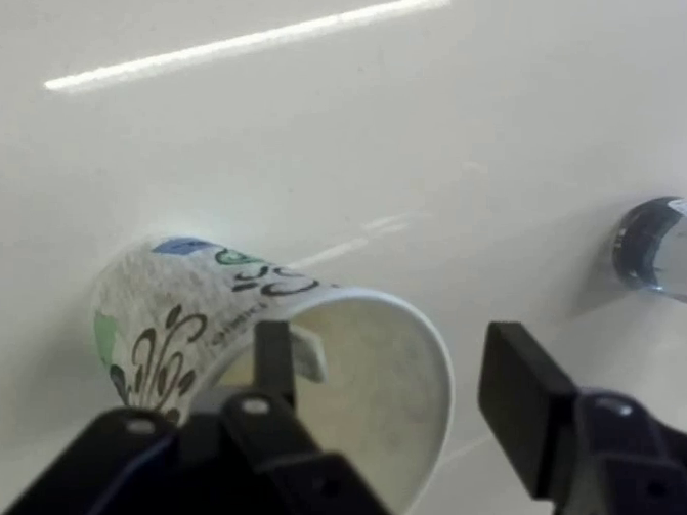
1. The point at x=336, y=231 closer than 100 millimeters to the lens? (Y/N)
N
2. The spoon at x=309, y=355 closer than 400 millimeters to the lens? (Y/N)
Y
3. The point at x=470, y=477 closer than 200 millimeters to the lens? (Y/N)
N
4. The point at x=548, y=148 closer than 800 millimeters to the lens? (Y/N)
Y
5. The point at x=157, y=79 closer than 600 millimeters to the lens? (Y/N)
Y
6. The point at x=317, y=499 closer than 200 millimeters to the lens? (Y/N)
Y
